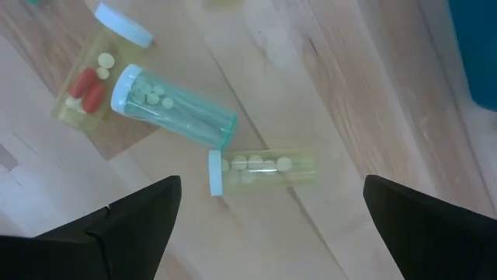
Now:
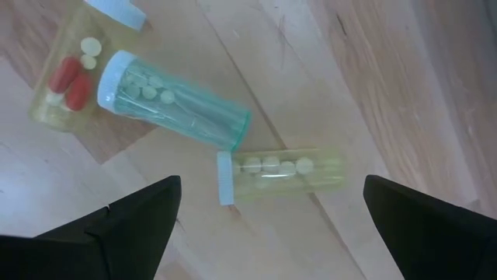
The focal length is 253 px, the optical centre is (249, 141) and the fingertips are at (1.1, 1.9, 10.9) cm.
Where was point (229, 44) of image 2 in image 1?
[221, 60]
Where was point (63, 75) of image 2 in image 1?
[81, 83]
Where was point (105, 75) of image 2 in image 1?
[118, 84]
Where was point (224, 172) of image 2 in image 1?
[214, 167]
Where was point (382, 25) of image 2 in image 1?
[346, 46]
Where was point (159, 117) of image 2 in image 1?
[161, 119]
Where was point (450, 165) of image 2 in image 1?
[411, 166]
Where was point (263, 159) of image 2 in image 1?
[248, 158]
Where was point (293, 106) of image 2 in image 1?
[274, 112]
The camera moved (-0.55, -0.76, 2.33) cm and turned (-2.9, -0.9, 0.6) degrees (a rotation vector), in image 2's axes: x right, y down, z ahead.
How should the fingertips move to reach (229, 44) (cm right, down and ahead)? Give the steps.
Match in image 1: (221, 60)
Lens distortion: small
With the camera's turn undone = (221, 60) rotated by (2.9, 0.9, -0.6) degrees = (224, 46)
Parallax in x = 224 - 229 = -5 px, too small to triangulate
Depth by eye ≈ 12.1 cm
Right of the camera = (x - centre x) · depth / focal length = (229 - 249) · 12.1 / 253 = -1.0 cm
Down from the camera = (y - centre y) · depth / focal length = (44 - 141) · 12.1 / 253 = -4.6 cm
From the fingertips = (right, down, depth) - fingertips = (-1.0, -4.6, 12.1) - (1.1, 1.9, 10.9) = (-2.1, -6.5, 1.2) cm
Between the fingers? no
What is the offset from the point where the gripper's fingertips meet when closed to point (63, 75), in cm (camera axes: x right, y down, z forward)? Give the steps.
Match in image 1: (81, 83)
Lens distortion: small
With the camera's turn undone = (81, 83) rotated by (2.9, 0.9, -0.6) degrees = (84, 72)
Parallax in x = 84 - 63 = 21 px
Pixels from centre = 84 - 249 = -165 px
Depth = (focal length · move right - pixels from centre · move ahead) / parallax = (253 · (-0.55) - (-165) · 2.33) / 21 = (-139.15 - (-384.45)) / 21 = 245.3 / 21 = 11.7 cm
Right of the camera = (x - centre x) · depth / focal length = (63 - 249) · 11.7 / 253 = -8.6 cm
Down from the camera = (y - centre y) · depth / focal length = (75 - 141) · 11.7 / 253 = -3.1 cm
From the fingertips = (right, down, depth) - fingertips = (-8.6, -3.1, 11.7) - (1.1, 1.9, 10.9) = (-9.7, -5.0, 0.8) cm
Between the fingers? no
